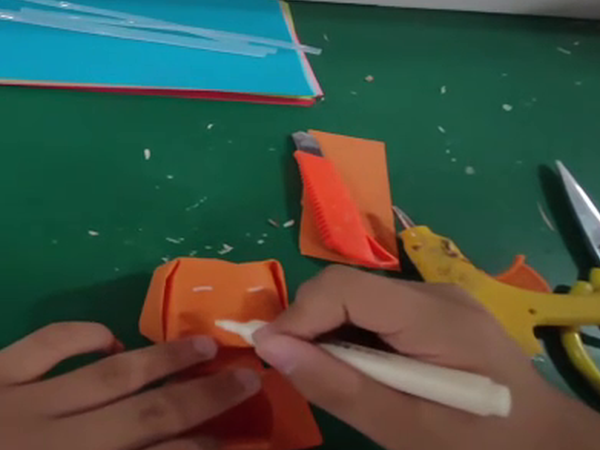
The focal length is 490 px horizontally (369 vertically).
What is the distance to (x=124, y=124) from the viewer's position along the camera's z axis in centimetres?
35.4

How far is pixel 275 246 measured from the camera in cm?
34.0

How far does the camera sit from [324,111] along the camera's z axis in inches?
16.88

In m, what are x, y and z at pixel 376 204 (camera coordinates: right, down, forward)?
(0.053, -0.022, 0.387)

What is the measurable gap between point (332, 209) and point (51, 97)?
244 mm

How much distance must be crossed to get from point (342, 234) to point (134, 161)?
15.7 cm

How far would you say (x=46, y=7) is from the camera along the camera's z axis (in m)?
0.390

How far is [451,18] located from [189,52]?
1.170 ft

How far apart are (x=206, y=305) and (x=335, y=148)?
0.700ft

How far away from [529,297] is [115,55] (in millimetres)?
376

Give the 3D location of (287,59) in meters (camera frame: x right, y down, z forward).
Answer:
(-0.008, -0.205, 0.447)

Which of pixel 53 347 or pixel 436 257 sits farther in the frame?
pixel 436 257

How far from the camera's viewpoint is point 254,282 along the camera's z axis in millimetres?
258

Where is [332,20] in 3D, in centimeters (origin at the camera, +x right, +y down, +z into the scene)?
(4.2, -30.1, 52.7)

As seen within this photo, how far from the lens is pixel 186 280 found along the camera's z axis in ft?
0.808

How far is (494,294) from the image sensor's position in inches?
13.44

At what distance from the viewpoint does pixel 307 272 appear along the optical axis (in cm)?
34.1

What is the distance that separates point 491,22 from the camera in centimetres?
60.9

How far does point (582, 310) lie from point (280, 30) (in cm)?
38.0
